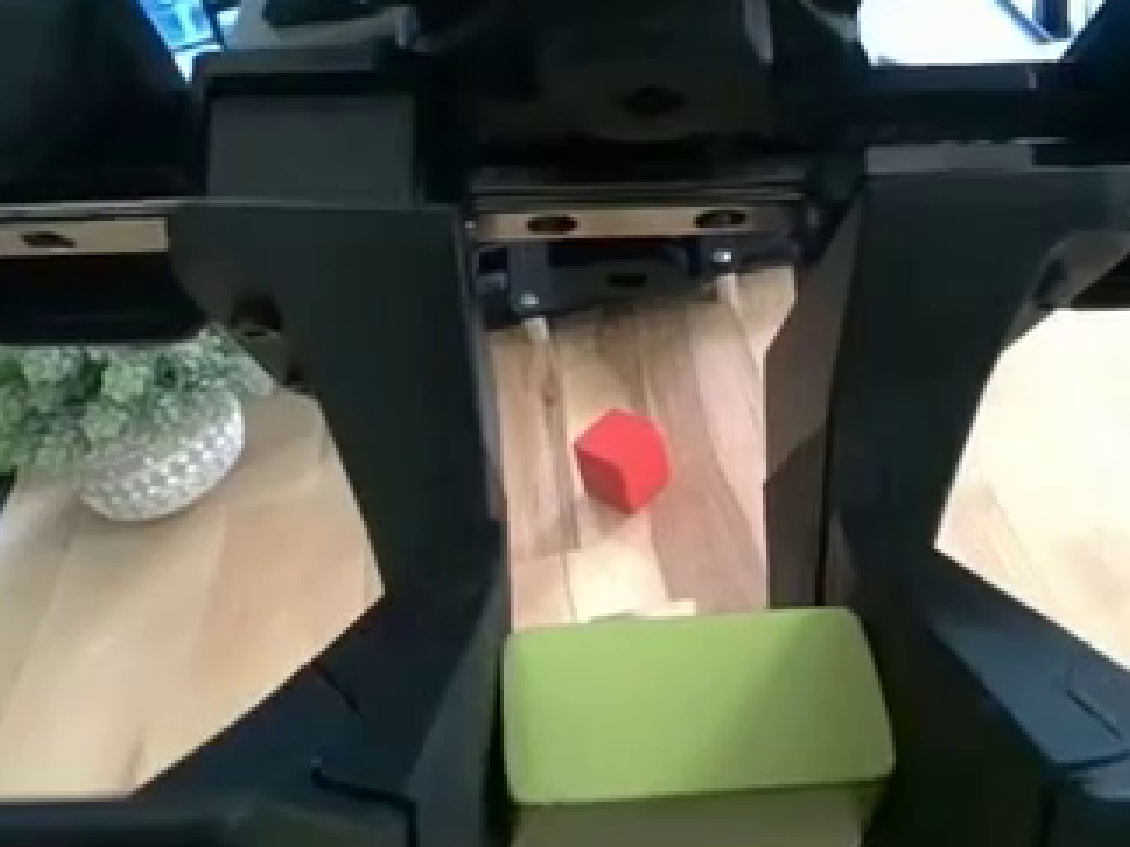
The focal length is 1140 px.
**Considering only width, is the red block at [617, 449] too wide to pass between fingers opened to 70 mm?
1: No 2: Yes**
1

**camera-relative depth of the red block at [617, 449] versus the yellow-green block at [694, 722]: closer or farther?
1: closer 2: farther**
2

